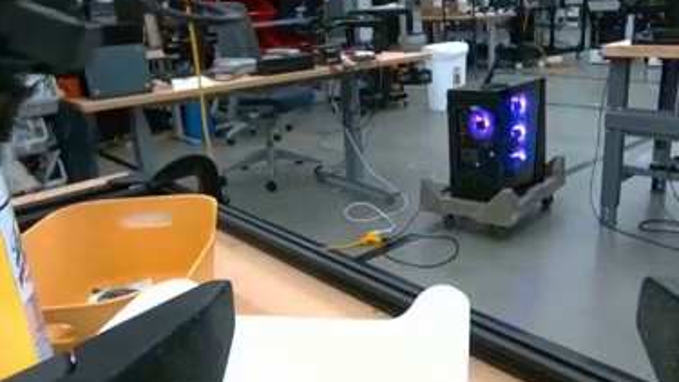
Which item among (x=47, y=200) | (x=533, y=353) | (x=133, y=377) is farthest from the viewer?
(x=47, y=200)

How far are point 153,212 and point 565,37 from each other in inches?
186.42

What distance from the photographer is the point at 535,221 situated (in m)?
2.769

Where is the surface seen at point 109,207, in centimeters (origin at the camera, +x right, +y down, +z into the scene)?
(-20.3, 1.5, 53.2)

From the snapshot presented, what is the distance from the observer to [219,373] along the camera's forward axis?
0.328 ft

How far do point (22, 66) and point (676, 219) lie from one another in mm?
2865

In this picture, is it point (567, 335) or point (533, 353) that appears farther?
point (567, 335)

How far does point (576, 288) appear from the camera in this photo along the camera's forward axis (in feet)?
7.035

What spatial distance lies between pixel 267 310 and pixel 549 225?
2429 mm

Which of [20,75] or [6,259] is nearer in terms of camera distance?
[6,259]

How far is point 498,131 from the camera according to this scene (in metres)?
2.750

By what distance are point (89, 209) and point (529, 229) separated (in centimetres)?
244.4

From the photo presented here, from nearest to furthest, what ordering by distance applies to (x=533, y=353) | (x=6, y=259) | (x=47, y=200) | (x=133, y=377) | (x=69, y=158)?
(x=133, y=377)
(x=6, y=259)
(x=533, y=353)
(x=47, y=200)
(x=69, y=158)

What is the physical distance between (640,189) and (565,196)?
0.415 m

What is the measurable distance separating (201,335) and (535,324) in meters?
2.021

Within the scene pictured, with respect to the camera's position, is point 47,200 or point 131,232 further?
point 47,200

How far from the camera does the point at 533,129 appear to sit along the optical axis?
2.905 metres

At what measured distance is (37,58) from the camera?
41.0cm

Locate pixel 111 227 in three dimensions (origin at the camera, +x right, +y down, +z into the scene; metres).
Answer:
(-0.206, 0.033, 0.545)

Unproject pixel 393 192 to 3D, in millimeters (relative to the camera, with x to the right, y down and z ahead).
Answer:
(306, 11, 3245)

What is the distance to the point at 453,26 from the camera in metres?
4.750

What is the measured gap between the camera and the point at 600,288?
2129 millimetres

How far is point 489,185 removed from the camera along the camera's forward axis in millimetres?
2846
